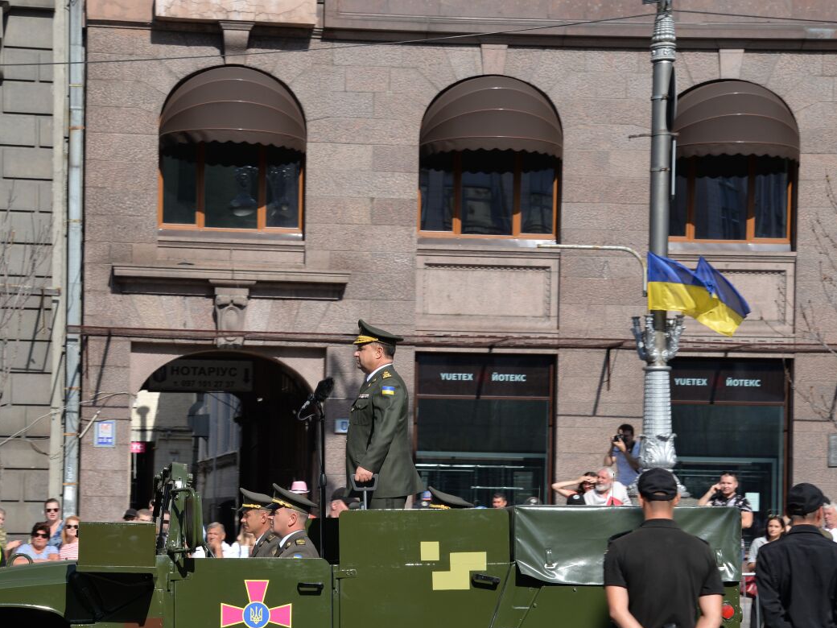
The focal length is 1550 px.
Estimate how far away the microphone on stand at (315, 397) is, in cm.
1171.9
